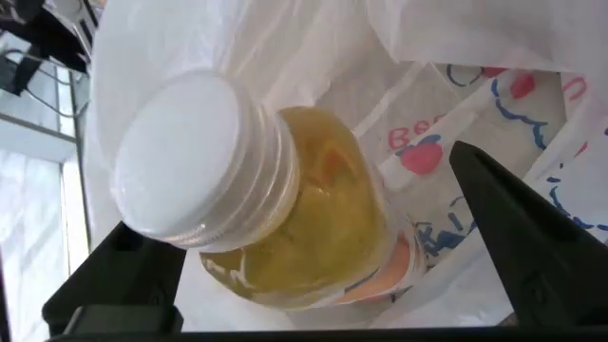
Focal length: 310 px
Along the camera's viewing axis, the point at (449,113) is 20 cm out.
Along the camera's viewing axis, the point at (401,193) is 22 cm out.
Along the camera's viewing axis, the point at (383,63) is 23 cm out.
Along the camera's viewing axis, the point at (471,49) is 19 cm out.
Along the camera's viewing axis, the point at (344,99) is 25 cm out.
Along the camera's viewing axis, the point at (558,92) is 17 cm out.
